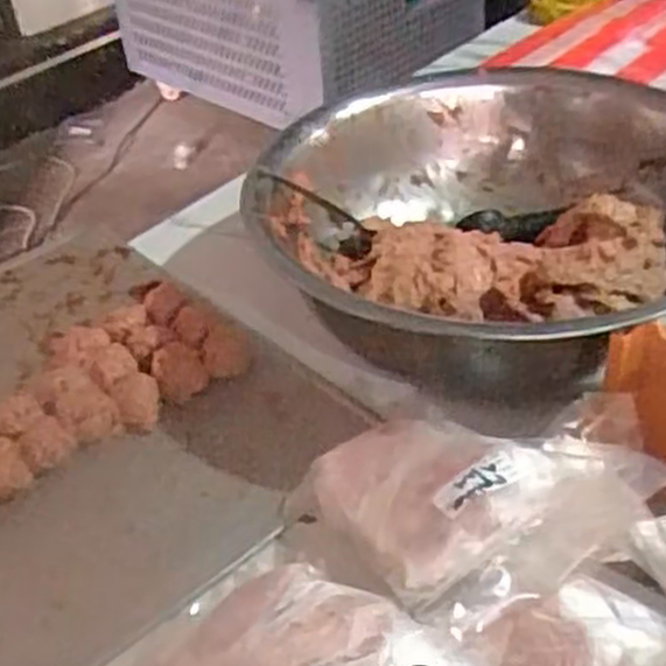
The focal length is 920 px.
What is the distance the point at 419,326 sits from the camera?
602 millimetres

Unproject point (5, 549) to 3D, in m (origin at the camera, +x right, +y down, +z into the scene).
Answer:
(-0.229, 0.151, 0.643)

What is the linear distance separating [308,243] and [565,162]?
27.1 cm

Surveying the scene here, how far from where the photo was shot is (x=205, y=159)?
2702 millimetres

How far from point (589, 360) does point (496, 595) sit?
25.8 centimetres

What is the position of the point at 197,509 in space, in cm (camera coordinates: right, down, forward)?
(-9.6, 12.5, 65.3)

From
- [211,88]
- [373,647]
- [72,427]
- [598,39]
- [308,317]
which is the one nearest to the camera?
[373,647]

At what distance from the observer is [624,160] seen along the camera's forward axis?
86.9cm

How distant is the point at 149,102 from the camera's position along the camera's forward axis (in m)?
2.846

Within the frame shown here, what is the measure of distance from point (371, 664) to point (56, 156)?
2.513 metres

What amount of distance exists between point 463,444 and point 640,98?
463 mm

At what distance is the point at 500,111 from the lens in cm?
90.4

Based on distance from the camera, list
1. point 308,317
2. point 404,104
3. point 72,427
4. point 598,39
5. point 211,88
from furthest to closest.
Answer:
point 211,88 → point 598,39 → point 404,104 → point 308,317 → point 72,427

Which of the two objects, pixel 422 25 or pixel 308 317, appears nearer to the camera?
pixel 308 317

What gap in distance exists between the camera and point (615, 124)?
86.4cm

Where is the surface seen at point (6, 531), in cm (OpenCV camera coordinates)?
(-23.4, 14.2, 65.9)

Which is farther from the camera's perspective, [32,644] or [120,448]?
[120,448]

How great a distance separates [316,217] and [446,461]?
1.210 feet

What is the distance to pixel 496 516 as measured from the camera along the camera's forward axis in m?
0.482

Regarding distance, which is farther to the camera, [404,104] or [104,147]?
[104,147]

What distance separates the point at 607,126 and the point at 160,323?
456 millimetres

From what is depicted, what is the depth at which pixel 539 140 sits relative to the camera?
2.971ft

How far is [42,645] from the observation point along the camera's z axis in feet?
1.896
